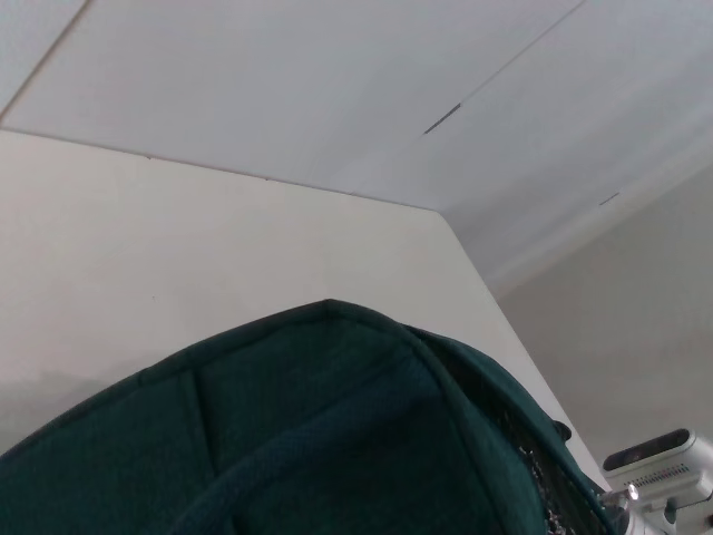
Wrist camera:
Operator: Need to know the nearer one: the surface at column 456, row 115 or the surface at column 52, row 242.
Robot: the surface at column 52, row 242
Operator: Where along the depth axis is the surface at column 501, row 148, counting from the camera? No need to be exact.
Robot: 804 mm
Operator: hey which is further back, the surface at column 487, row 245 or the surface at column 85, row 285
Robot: the surface at column 487, row 245
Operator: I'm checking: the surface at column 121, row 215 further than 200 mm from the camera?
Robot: yep
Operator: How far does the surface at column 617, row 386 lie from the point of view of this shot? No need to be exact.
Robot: 1642 mm
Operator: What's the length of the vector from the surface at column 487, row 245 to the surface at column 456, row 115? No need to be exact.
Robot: 549 mm
